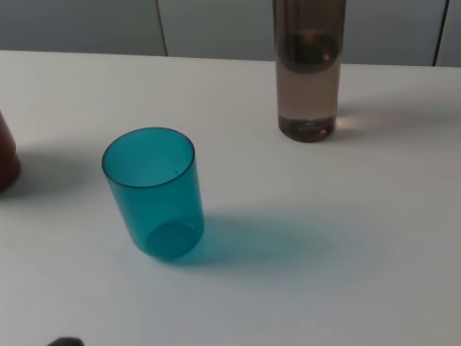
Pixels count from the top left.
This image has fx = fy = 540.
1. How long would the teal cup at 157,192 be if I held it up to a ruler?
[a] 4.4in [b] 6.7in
a
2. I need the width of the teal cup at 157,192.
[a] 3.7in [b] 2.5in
b
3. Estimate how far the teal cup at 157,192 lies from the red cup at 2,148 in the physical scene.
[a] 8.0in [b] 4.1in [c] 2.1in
a
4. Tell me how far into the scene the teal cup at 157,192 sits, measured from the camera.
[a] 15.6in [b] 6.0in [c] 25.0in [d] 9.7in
a
